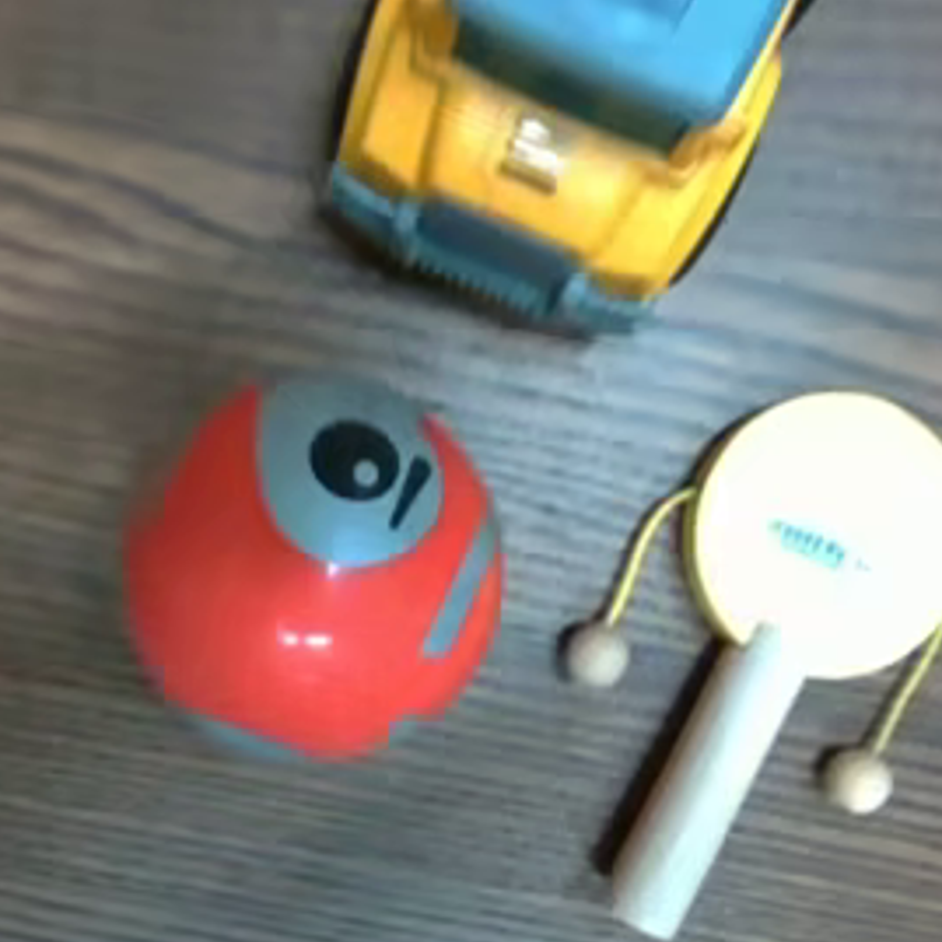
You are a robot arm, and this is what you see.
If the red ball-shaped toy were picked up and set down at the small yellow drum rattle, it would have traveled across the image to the right.
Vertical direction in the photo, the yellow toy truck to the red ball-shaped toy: down.
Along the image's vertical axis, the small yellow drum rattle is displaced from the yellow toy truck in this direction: down.
